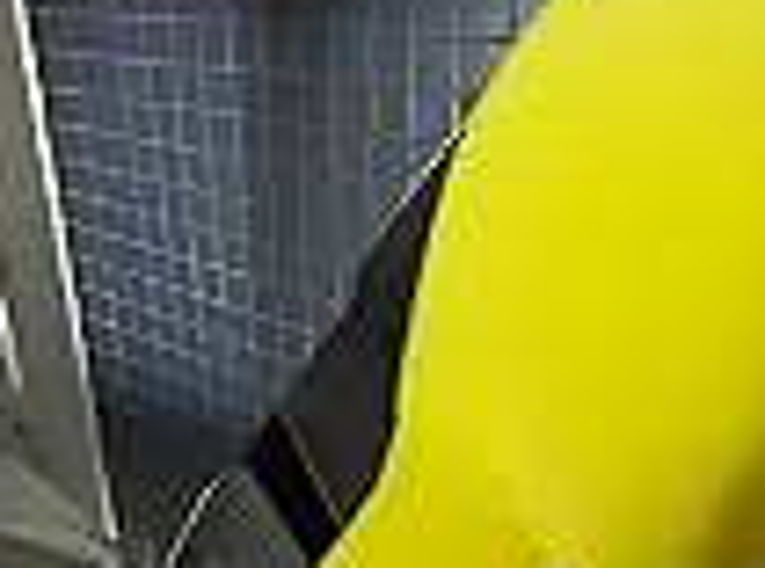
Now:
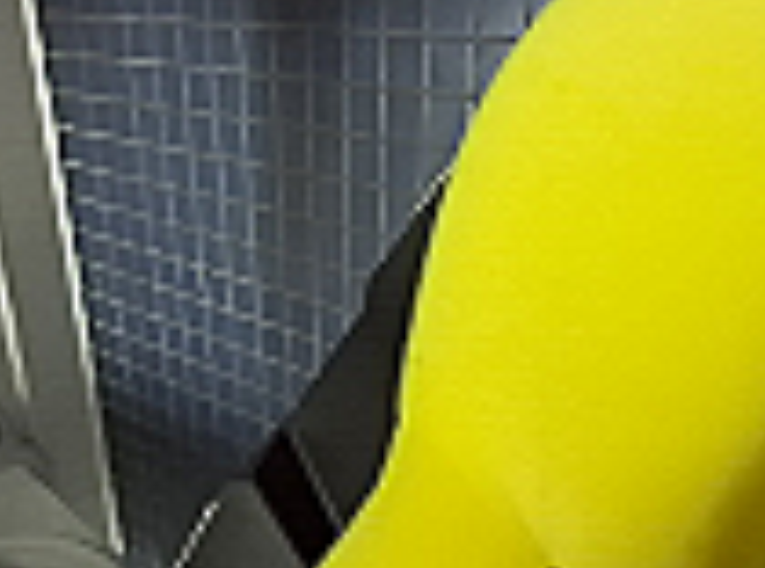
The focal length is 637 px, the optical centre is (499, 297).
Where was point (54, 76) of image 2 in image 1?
[47, 76]
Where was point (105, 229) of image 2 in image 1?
[96, 222]
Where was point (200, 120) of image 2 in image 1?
[190, 116]
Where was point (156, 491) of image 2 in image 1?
[150, 482]
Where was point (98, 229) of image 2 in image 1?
[88, 222]
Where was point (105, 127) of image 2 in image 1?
[97, 124]
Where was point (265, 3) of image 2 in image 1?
[253, 3]
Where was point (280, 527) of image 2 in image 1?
[275, 507]
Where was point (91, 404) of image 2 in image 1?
[84, 396]
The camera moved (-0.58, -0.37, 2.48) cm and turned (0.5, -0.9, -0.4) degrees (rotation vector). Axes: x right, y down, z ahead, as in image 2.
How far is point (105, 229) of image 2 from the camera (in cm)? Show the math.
Match in image 1: (96, 222)
Lens distortion: small
With the camera's turn undone = (96, 222) rotated by (-0.5, 0.9, 0.4) degrees = (111, 226)
Disparity in x = 111 - 105 = 6 px, too small to triangulate
Depth by eye: about 93.4 cm
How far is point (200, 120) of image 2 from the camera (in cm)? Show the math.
Match in image 1: (190, 116)
Lens distortion: small
With the camera's turn undone = (190, 116) rotated by (-0.5, 0.9, 0.4) degrees = (204, 121)
Disparity in x = 204 - 200 = 4 px, too small to triangulate
Depth by eye: about 77.7 cm
